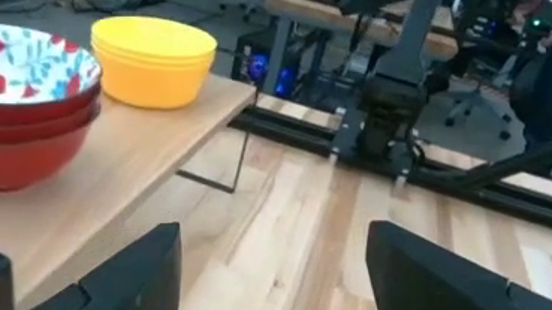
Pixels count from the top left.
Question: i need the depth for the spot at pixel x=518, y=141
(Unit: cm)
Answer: 358 centimetres

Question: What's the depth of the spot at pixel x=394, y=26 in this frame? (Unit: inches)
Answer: 75 inches

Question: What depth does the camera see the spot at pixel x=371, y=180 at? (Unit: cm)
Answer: 75 centimetres

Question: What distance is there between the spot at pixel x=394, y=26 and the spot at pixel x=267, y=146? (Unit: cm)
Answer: 130 centimetres

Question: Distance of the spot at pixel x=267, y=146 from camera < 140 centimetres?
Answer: Yes

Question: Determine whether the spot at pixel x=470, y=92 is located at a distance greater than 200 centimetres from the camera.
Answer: Yes

